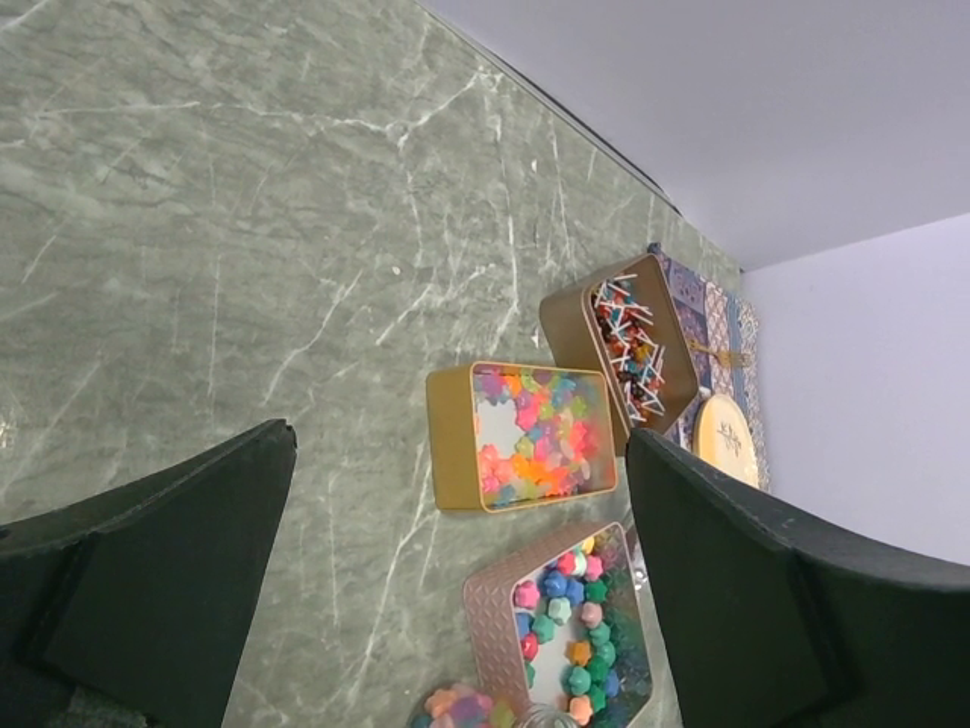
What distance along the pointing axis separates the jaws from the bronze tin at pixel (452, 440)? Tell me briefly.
Looks like 165 mm.
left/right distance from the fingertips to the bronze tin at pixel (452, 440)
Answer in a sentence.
It's 20 mm left.
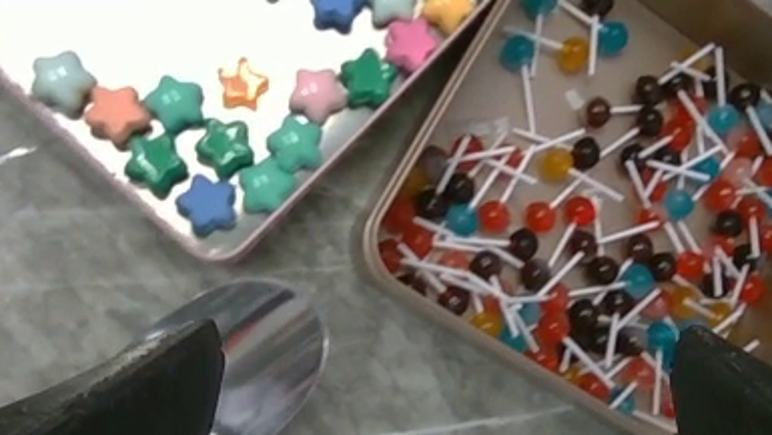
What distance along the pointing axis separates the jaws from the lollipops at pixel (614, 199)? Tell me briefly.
Looks like 171 mm.
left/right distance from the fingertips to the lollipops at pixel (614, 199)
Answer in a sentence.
It's 72 mm right.
